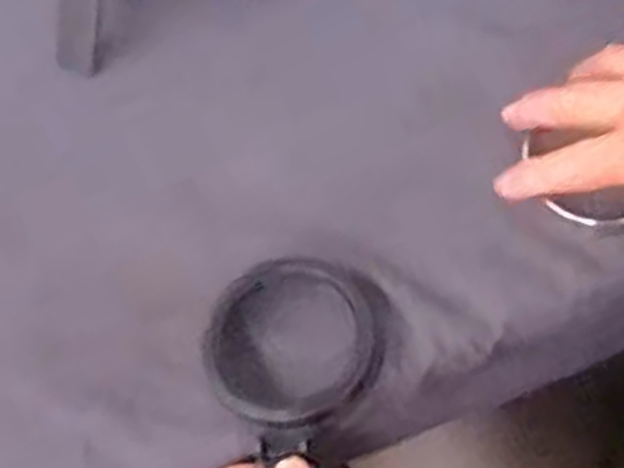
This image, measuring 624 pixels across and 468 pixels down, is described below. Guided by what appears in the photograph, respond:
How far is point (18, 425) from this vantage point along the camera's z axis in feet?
1.394

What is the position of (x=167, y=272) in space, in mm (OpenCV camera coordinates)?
(-60, 17, 446)

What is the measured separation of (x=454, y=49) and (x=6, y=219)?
0.214m

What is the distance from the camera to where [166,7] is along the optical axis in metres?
0.507

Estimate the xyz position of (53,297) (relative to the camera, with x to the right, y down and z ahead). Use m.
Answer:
(-0.105, 0.026, 0.441)

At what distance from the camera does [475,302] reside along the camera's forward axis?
0.419 metres

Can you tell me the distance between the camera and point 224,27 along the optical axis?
0.496m

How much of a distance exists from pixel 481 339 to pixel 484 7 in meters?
0.172

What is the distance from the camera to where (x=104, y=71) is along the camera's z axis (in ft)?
1.640

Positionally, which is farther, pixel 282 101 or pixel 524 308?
pixel 282 101

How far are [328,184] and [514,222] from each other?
3.39 inches

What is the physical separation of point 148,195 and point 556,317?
189 mm

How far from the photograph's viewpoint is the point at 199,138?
47.3 centimetres

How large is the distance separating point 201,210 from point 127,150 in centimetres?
4.7

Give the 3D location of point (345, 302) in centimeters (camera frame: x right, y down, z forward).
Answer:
(1.5, 2.9, 41.8)

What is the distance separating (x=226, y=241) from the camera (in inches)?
17.74

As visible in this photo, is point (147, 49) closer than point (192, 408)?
No

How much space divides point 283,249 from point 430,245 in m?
0.065

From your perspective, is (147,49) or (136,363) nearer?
(136,363)

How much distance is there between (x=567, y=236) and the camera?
43.0 centimetres

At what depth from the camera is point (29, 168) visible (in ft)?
1.546
